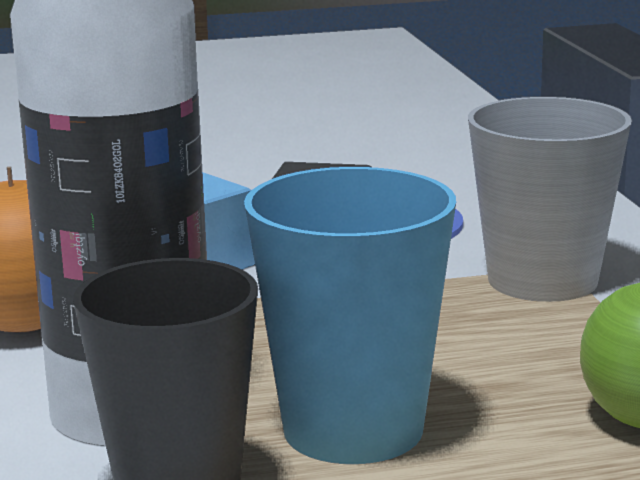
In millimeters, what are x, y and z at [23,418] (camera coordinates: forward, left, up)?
(650, 136, -82)

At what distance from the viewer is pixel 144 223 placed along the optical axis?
58.9cm

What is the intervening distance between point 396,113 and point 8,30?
160.28 inches

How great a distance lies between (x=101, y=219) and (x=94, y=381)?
0.073 m

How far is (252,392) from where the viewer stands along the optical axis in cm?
66.8

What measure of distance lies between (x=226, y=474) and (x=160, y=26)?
181 millimetres

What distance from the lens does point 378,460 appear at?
60.4 centimetres

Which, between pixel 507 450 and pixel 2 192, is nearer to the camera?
pixel 507 450

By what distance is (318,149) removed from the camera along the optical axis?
1.036m

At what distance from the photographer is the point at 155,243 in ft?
1.950

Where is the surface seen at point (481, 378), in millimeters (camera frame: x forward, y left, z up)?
(677, -77, -66)

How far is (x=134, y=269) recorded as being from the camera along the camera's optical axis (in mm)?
581

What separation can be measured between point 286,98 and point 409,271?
62.3 cm

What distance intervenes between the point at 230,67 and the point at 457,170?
1.184 feet

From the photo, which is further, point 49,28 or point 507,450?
point 507,450

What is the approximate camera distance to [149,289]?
1.921ft

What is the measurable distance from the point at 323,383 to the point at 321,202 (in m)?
0.090

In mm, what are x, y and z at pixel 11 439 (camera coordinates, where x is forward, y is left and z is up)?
(631, 138, -89)

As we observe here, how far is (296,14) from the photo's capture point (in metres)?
5.134

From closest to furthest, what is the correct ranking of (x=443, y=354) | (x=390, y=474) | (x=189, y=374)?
(x=189, y=374) → (x=390, y=474) → (x=443, y=354)

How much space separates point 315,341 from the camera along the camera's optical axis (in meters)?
0.578

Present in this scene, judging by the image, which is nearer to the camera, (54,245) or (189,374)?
(189,374)

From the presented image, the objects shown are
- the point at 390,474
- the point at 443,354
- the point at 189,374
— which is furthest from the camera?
the point at 443,354
